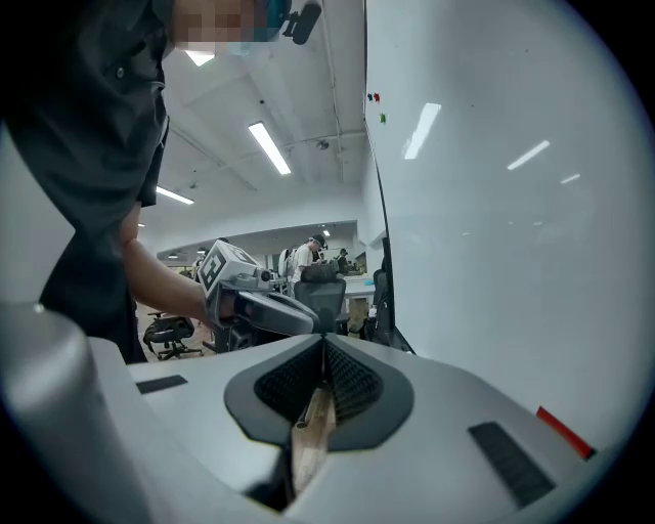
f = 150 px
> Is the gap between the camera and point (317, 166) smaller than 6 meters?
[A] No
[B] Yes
B
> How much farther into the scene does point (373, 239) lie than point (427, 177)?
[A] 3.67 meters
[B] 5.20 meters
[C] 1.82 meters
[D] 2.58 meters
D
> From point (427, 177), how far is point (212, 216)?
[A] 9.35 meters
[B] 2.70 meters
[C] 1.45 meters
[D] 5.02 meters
D
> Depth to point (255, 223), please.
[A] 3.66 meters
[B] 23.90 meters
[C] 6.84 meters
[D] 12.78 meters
A
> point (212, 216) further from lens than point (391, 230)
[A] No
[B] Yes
B
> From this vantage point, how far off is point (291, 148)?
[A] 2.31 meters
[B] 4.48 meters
A
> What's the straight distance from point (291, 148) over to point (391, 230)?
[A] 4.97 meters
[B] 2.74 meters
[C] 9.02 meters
B
